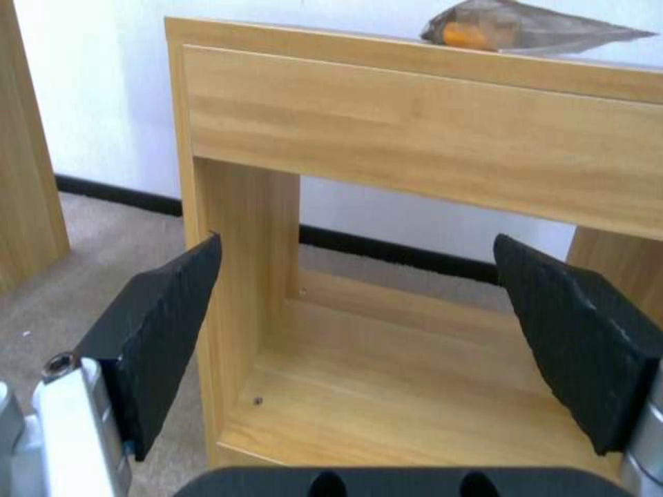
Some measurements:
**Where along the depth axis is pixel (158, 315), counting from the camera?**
86 millimeters

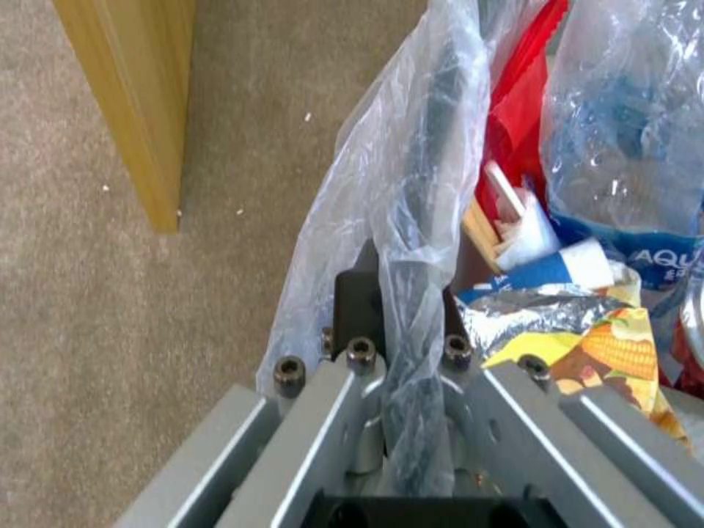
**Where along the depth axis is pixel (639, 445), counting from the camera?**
69 millimeters

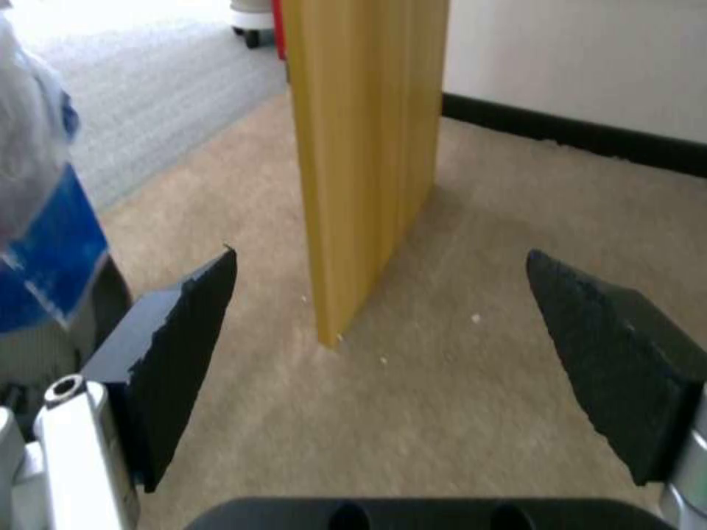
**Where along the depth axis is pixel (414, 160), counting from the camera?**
662 millimeters

